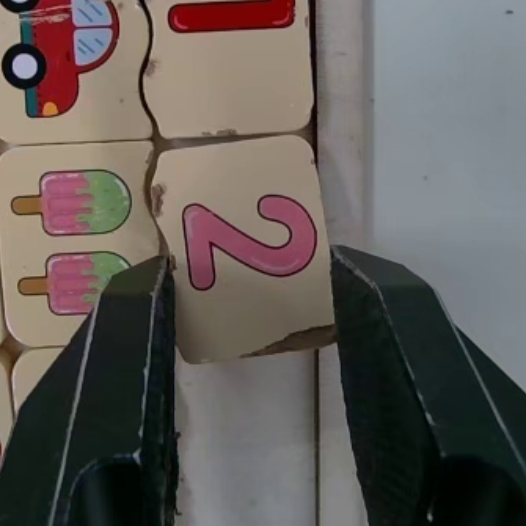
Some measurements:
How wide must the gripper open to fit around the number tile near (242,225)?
2.4 cm
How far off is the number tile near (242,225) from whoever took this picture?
9.7 cm
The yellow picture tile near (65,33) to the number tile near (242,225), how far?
4.2 cm
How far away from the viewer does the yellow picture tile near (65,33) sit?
9.9 cm
